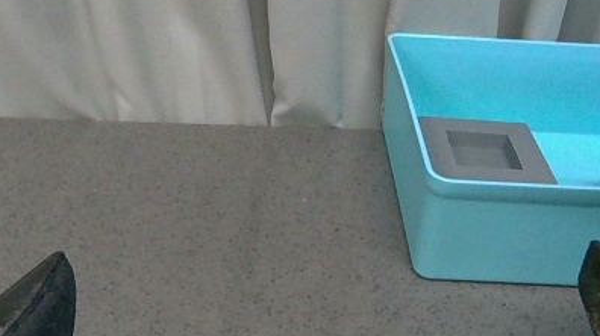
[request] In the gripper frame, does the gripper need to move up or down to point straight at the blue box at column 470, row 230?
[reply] You'd move down.
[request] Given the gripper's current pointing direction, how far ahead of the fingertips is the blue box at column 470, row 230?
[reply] About 10.3 in, forward only.
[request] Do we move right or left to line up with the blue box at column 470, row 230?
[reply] Going by the photo, right.
